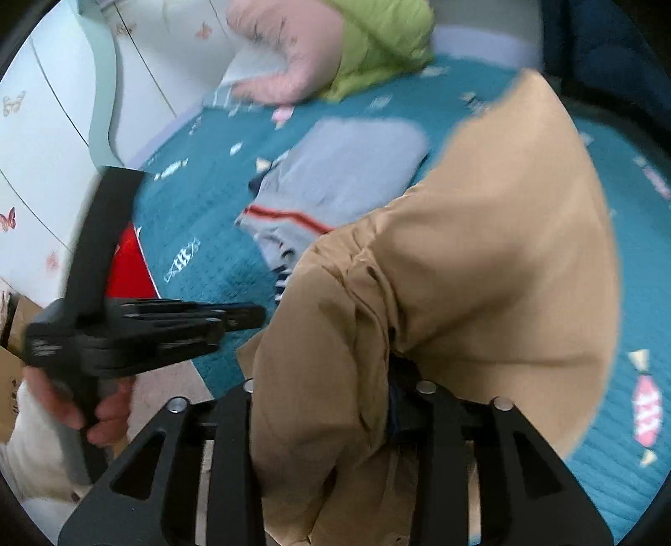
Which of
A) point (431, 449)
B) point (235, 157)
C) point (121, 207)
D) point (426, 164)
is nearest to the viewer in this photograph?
point (431, 449)

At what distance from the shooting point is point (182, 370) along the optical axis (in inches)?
32.49

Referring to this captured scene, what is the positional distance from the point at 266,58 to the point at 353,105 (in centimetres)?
35.8

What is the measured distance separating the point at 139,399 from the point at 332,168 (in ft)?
3.908

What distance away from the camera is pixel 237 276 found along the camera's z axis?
0.343 metres

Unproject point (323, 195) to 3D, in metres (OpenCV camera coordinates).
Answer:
(-0.014, -0.107, 0.337)

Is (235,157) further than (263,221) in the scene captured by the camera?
Yes

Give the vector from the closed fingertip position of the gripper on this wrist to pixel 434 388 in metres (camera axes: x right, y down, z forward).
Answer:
(0.034, 0.004, -0.049)

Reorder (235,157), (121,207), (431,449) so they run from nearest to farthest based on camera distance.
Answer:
(431,449) < (121,207) < (235,157)

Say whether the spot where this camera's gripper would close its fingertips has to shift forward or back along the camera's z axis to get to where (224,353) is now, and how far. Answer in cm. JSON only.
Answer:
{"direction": "forward", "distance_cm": 15.6}

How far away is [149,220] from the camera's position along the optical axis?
54.2cm

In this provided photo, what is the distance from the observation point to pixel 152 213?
55.9cm

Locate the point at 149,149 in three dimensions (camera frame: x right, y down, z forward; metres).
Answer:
(-0.830, -0.563, 0.841)

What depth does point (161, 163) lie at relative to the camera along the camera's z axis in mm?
763

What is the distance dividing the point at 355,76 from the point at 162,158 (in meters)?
0.786

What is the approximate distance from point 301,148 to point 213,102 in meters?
0.857

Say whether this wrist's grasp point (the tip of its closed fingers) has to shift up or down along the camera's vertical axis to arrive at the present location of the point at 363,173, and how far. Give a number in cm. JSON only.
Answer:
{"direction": "up", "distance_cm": 17.8}

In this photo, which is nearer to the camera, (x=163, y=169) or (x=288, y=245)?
(x=288, y=245)

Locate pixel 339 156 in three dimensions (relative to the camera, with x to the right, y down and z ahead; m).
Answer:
(0.007, -0.182, 0.370)

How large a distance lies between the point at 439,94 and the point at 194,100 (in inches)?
40.57

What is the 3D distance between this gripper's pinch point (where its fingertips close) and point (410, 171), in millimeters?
309

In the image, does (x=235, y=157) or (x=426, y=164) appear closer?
(x=426, y=164)

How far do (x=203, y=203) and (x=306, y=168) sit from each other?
0.833 feet

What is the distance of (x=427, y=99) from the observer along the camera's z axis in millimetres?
494

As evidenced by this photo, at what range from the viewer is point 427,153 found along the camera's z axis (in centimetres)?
37.3

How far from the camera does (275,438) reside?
0.061 metres

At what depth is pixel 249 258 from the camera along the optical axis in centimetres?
35.3
